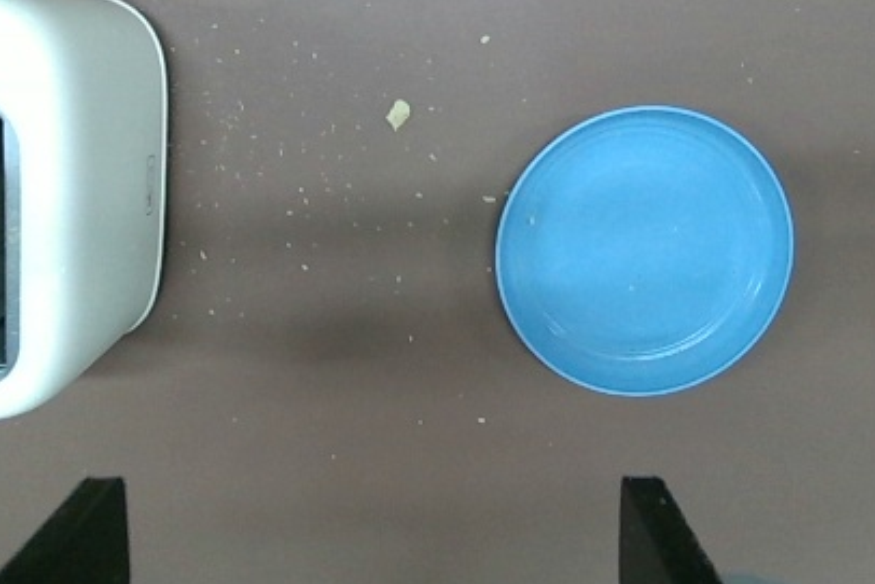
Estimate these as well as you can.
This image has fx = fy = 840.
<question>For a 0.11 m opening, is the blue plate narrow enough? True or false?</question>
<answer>false</answer>
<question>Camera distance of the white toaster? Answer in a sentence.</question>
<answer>Relative to the camera, the white toaster sits at a depth of 0.407 m.</answer>
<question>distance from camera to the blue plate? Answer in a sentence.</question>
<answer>Along the camera's viewing axis, the blue plate is 0.570 m out.</answer>
